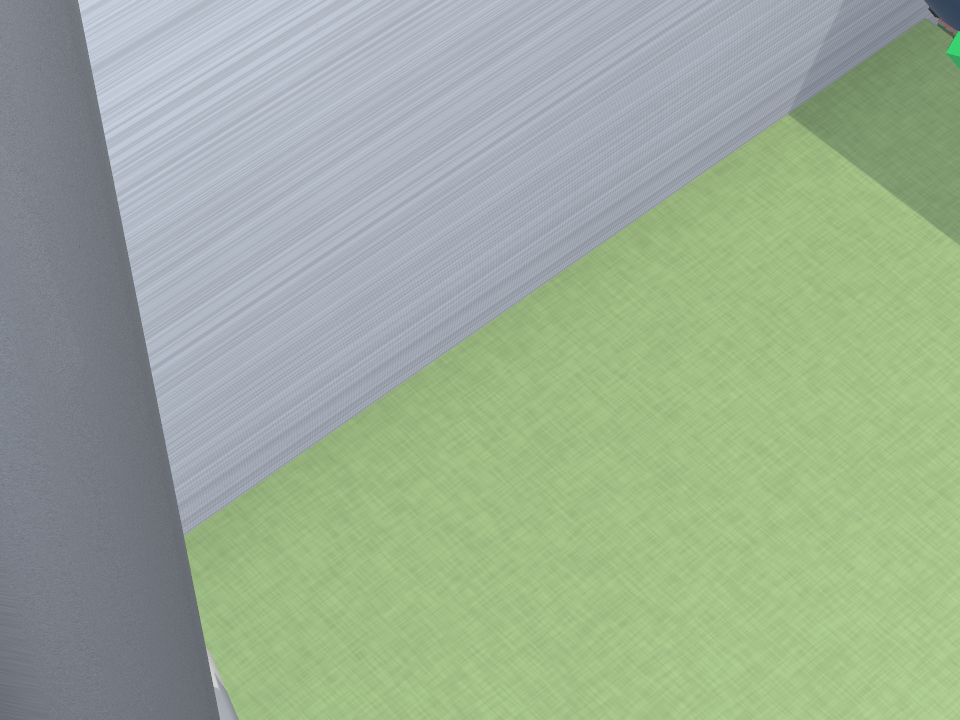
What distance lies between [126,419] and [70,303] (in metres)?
0.060

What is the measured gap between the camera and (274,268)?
1.046 m

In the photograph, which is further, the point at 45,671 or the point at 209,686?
the point at 209,686

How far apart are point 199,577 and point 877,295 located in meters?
0.346

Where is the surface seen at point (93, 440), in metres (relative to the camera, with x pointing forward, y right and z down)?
(0.644, -0.096, 0.020)

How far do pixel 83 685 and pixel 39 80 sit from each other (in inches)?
9.00

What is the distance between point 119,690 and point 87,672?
0.018 meters

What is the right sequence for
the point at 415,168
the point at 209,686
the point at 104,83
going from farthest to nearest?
1. the point at 415,168
2. the point at 104,83
3. the point at 209,686

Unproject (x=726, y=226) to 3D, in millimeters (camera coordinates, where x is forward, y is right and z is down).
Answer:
(1237, 118, -64)

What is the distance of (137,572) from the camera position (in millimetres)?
698

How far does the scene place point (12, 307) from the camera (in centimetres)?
58.9

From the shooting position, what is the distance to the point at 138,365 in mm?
655

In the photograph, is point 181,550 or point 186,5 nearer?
point 181,550

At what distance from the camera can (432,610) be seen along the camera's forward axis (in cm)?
110.4

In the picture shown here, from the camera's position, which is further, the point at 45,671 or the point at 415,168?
the point at 415,168

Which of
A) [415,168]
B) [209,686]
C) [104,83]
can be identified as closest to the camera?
[209,686]

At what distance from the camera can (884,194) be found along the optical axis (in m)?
1.250

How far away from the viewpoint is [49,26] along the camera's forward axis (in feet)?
1.791

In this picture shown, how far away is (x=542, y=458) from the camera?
3.784 feet

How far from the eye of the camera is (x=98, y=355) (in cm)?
62.6

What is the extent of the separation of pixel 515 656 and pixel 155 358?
7.94 inches

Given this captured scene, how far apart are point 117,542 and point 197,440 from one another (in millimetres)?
406

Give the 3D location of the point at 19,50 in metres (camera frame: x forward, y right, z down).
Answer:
(0.537, -0.096, -0.064)
